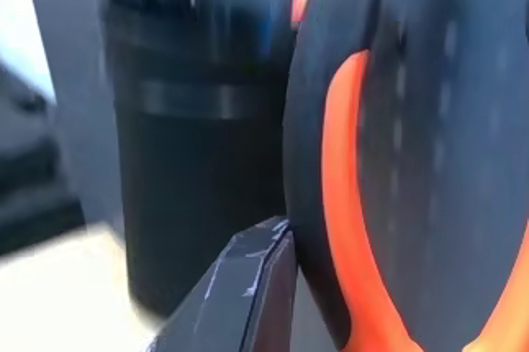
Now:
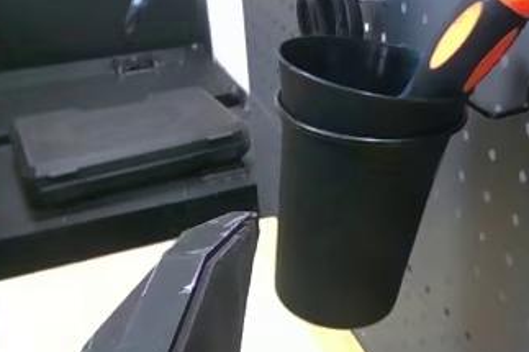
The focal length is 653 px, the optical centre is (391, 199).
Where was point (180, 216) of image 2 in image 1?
out of view
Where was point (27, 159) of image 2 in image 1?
out of view
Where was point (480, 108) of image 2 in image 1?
hidden
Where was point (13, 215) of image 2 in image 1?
out of view
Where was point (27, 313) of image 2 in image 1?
out of view
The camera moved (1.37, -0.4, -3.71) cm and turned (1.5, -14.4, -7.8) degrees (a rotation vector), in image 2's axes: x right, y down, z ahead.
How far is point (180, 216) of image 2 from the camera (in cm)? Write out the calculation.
Same point in image 1: out of view, so can't triangulate
Depth by eye ≈ 98.9 cm
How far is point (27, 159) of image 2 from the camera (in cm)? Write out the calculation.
Same point in image 1: out of view, so can't triangulate
Depth by eye ≈ 93.8 cm
